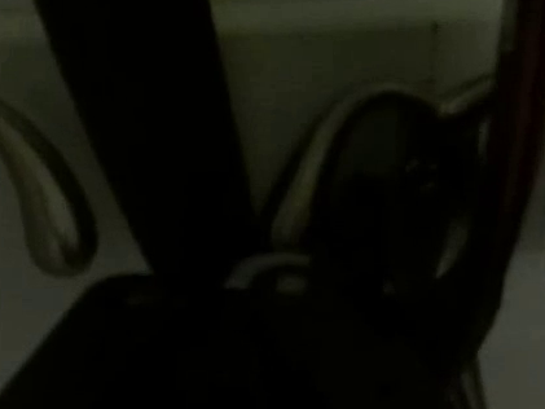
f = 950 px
I need to know if the top hook seen at (311,166) is closer than 10 centimeters to the camera. Reply YES or NO. -> NO.
camera to the surface at (73,139) distance pls
[centimetres] -> 15.7
how far is it the surface at (431,100) to the top hook seen at (311,166)
[centimetres] -> 2.6
For this image, determine the depth of the surface at (320,97). [centimetres] -> 16.3
Quick one: depth of the surface at (288,275) (centimetres)? -> 12.6
What is the Euclidean distance between the surface at (320,97) and the surface at (231,69) (centimetres)? -> 1.6
